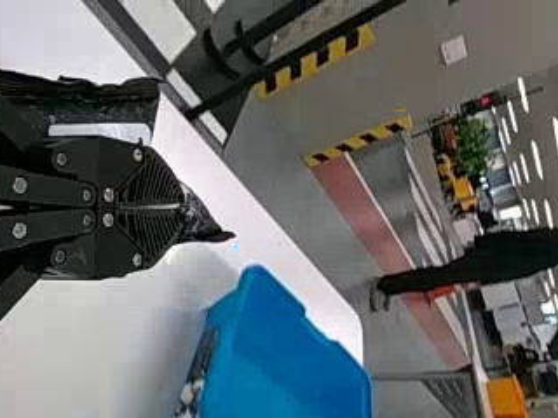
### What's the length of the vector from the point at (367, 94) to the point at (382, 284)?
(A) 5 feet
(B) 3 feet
(A) 5 feet

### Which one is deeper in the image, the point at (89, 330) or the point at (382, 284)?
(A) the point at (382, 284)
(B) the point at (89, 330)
(A) the point at (382, 284)

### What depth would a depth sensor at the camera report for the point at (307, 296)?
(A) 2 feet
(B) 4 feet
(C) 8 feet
(A) 2 feet

